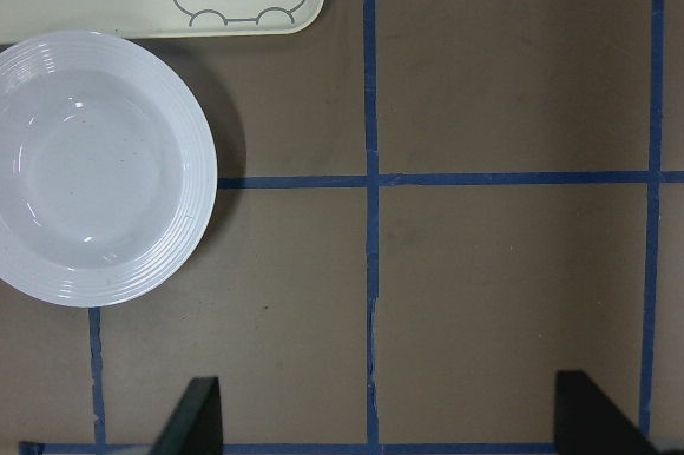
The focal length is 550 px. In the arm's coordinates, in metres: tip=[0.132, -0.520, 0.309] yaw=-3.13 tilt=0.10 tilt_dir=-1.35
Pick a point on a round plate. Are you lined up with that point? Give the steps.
Round plate: pixel (90, 165)
Spot straight below the gripper: (366, 249)
Error right in the image ≈ -0.234 m
Error up in the image ≈ 0.078 m
Image right, in the arm's axes = (cos(yaw), sin(yaw)) = (cos(-3.13), sin(-3.13)) = (-1.000, -0.012)
Image up, in the arm's axes = (-sin(yaw), cos(yaw)) = (0.012, -1.000)
Move = error right × image right + error up × image up = -0.234 × (-1.000, -0.012) + 0.078 × (0.012, -1.000) = (0.235, -0.075) m
Target = tip + move = (0.132, -0.520) + (0.235, -0.075) = (0.367, -0.595) m
Length of the move = √(0.235² + (-0.075)²) = 0.247 m
Lined up (within 0.02 m)? 0.247 ≥ 0.02, so no
